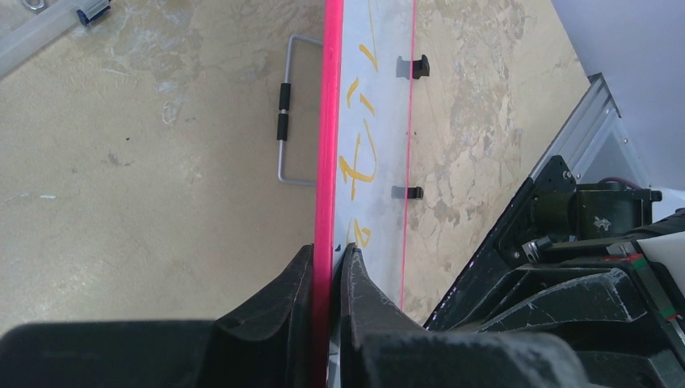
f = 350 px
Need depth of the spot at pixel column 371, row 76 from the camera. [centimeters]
17.7

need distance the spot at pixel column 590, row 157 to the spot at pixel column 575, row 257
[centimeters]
47.2

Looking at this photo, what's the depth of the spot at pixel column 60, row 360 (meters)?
0.033

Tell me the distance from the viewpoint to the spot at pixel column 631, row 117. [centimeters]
63.0

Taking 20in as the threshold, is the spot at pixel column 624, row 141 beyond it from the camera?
yes

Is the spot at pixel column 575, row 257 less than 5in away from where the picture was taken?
no

